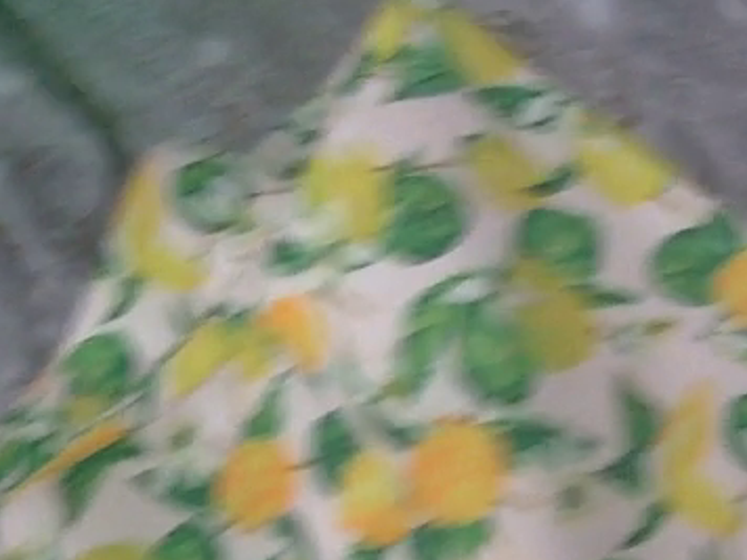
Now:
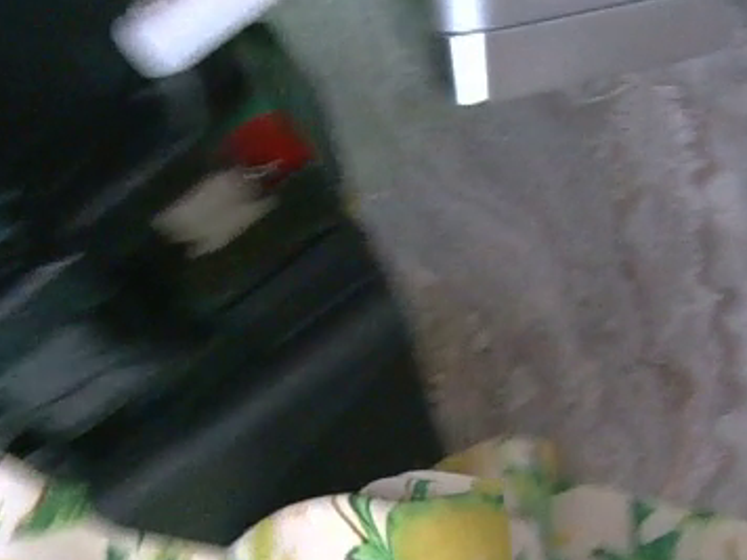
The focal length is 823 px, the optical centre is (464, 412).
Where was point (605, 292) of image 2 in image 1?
hidden
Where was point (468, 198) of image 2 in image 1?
hidden
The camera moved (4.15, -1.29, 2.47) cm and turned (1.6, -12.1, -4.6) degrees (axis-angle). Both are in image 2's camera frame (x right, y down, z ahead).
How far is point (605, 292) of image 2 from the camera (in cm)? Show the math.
In image 1: hidden, so can't triangulate
Estimated depth: about 18.5 cm
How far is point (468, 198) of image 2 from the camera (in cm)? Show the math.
In image 1: hidden, so can't triangulate
Estimated depth: about 20.5 cm
